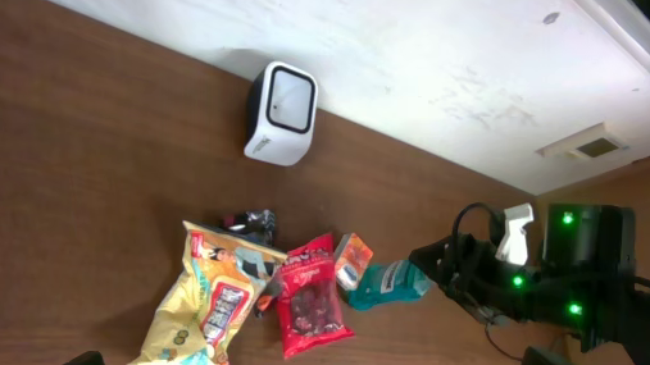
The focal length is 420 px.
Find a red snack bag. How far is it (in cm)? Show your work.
Pixel: (310, 319)
Edges: (297, 248), (318, 345)
Apparent size = sqrt((318 - 297)^2 + (345 - 248)^2) = 99 px
Real size ≈ 13.0 cm
Depth = focal length * real size / apparent size = 420 * 13.0 / 99 = 55.2 cm
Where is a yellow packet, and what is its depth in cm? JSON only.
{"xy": [203, 311], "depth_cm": 47.1}
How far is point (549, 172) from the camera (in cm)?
98.8
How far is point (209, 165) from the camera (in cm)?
56.7
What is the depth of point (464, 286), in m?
0.452
